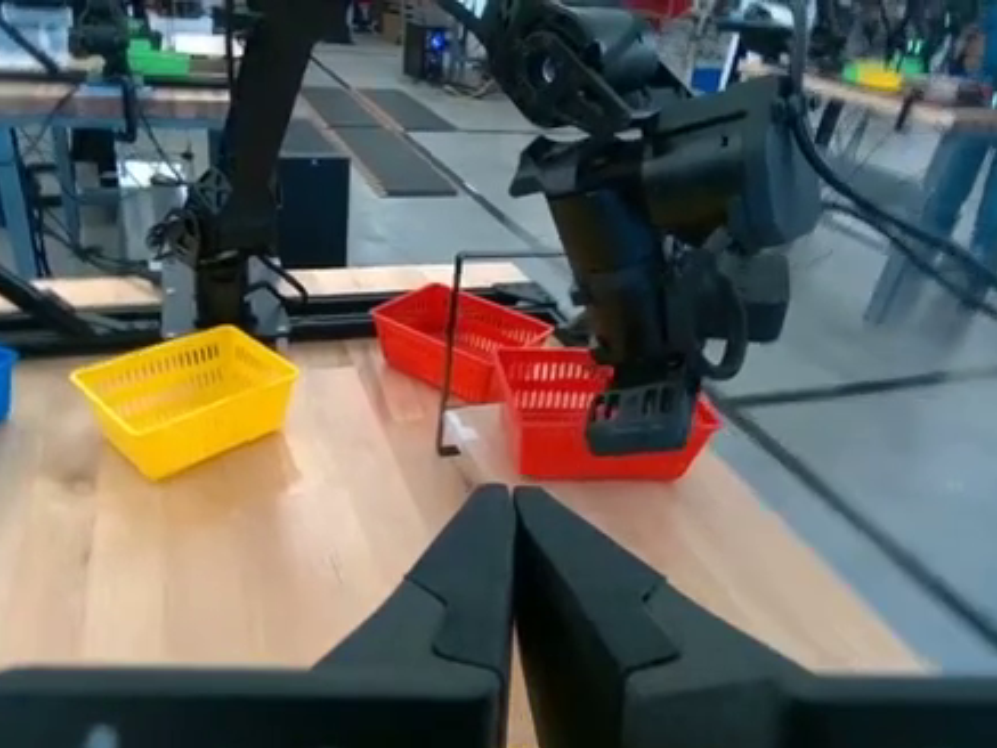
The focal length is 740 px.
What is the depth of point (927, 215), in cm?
304.2
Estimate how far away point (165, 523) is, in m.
0.543
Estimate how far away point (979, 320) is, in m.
3.279
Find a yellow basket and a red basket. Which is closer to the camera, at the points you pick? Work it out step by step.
Yellow basket: pixel (169, 397), depth: about 65.6 cm
Red basket: pixel (493, 329), depth: about 78.6 cm
Compare the depths: 65.6 < 78.6
Closer to the camera: yellow basket
